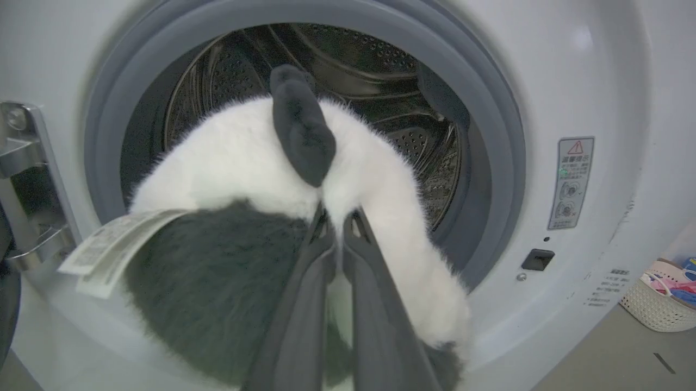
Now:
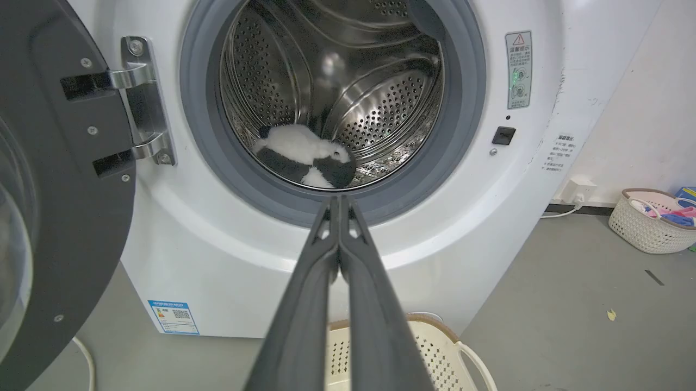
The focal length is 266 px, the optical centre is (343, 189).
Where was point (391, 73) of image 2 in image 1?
[390, 127]
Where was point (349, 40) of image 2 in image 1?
[344, 89]
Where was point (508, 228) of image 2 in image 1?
[528, 363]
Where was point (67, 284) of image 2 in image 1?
out of view
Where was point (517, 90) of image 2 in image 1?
[563, 208]
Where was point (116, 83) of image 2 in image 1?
out of view
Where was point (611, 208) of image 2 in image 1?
hidden
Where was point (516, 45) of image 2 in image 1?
[572, 155]
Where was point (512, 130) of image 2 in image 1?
[550, 254]
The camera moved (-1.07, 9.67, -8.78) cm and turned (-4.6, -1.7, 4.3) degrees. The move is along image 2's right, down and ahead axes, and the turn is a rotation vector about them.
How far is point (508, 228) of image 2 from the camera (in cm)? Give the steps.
Match in image 1: (528, 363)
Lens distortion: too large to triangulate
Depth ≈ 37.5 cm
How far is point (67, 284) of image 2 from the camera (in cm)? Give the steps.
Match in image 1: out of view, so can't triangulate
Depth ≈ 25.0 cm
